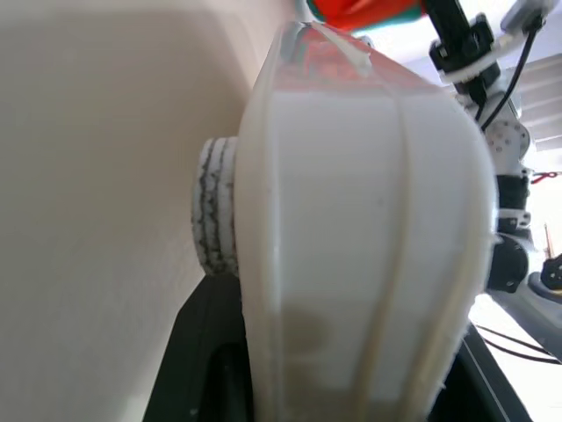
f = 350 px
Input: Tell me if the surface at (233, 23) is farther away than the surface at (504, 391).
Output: Yes.
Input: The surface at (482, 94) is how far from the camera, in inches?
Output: Around 12.6 inches.
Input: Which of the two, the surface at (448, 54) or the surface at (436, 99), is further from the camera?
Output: The surface at (448, 54).
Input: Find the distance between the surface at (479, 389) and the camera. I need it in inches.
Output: Around 2.4 inches.
